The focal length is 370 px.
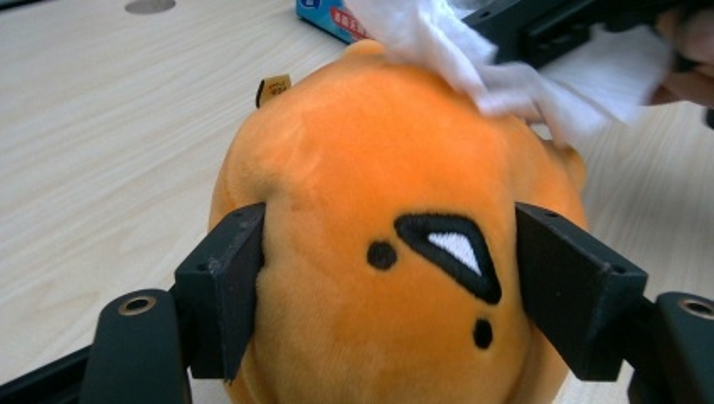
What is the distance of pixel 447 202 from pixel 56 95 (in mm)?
308

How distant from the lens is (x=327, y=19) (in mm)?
319

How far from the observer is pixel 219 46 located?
1.040ft

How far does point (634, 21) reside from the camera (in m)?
0.098

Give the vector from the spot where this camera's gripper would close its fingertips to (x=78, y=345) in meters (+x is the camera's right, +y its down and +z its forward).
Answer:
(-0.121, 0.051, 0.031)

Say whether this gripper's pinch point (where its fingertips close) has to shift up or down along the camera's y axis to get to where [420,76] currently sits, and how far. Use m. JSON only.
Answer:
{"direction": "up", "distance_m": 0.037}

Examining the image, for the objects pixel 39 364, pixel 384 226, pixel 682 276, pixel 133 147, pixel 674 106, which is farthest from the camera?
pixel 674 106

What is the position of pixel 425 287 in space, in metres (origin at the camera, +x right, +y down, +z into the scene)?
(0.014, 0.017, 0.072)

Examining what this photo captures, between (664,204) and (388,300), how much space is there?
21.8 cm

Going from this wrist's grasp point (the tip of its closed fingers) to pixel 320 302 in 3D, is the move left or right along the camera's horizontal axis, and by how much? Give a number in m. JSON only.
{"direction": "left", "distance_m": 0.018}

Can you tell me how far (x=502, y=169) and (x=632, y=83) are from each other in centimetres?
6.4

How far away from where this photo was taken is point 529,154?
91 millimetres

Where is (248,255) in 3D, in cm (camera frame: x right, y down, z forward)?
(-2.1, 1.1, 7.3)

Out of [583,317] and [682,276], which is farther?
[682,276]

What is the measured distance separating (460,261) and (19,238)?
0.697ft

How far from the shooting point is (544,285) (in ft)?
0.246

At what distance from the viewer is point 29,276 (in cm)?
16.3

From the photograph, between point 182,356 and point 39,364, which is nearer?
point 182,356

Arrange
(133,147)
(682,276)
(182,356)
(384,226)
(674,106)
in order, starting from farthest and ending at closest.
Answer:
(674,106) → (133,147) → (682,276) → (384,226) → (182,356)

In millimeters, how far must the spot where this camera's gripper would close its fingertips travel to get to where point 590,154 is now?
190

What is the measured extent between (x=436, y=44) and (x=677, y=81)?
106mm

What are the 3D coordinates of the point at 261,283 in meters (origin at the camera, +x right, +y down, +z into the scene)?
(-0.020, 0.017, 0.077)

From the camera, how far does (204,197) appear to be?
198 millimetres

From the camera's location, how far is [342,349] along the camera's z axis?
0.071 m

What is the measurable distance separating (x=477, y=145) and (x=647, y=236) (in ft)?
0.559

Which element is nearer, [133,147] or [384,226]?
[384,226]

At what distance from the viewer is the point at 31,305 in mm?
154
